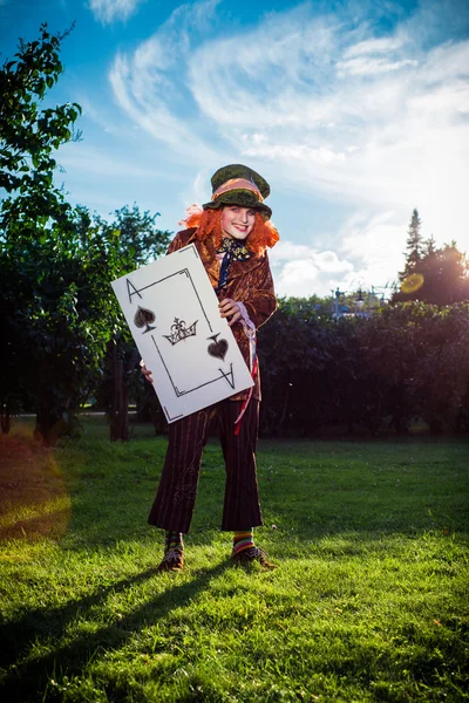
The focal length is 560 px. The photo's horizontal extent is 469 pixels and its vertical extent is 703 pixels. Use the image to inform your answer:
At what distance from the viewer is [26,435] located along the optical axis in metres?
10.4

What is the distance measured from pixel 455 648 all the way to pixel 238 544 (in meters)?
1.53

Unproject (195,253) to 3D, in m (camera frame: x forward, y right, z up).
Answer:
(3.40, -0.24, 0.59)

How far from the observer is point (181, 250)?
3.40m

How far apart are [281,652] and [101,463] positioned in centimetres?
589

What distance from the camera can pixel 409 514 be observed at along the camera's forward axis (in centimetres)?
489

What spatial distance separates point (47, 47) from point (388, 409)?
12.4 meters

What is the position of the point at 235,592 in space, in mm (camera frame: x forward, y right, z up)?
(2836, 3, -1220)

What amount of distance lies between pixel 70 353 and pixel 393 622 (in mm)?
6291

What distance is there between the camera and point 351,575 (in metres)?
3.06

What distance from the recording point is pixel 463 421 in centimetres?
1498

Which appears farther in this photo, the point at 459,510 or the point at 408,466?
the point at 408,466

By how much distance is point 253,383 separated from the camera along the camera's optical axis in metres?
3.41

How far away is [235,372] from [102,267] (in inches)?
194

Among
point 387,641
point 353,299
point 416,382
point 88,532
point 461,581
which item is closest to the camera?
point 387,641

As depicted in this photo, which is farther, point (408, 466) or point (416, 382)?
point (416, 382)

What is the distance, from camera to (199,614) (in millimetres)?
2523

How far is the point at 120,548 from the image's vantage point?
3.77 metres

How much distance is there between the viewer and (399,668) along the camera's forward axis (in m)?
2.04

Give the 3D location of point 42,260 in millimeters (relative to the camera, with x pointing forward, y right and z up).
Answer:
(7508, -2569, 1218)

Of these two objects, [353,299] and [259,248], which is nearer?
[259,248]

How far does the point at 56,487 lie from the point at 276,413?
904 centimetres

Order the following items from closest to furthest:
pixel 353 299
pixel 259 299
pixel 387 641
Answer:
pixel 387 641, pixel 259 299, pixel 353 299
